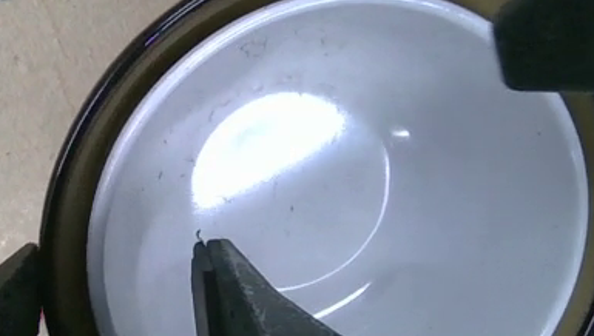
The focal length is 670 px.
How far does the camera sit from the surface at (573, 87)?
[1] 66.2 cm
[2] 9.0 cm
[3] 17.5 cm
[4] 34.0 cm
[2] 9.0 cm
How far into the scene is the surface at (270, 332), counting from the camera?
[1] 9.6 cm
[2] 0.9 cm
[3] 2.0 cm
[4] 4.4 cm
[1] 9.6 cm
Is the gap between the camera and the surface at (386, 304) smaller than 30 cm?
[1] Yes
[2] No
[1] Yes
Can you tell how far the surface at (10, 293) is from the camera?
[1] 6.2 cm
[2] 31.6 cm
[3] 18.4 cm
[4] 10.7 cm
[4] 10.7 cm
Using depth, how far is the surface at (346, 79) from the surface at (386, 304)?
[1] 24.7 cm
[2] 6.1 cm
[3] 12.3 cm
[2] 6.1 cm
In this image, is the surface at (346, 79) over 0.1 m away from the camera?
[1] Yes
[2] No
[1] Yes
